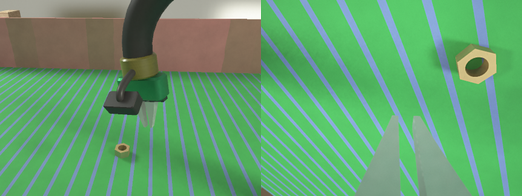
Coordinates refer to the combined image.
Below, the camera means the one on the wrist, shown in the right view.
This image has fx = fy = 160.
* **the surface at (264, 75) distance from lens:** 23.7 cm
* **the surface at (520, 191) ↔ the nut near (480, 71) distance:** 24.2 cm
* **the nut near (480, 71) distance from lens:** 15.3 cm
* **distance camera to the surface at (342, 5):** 15.5 cm
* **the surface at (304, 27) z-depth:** 17.8 cm
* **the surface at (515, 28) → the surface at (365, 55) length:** 14.9 cm
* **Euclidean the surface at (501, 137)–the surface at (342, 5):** 24.9 cm
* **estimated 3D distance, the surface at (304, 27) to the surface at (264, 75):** 11.8 cm
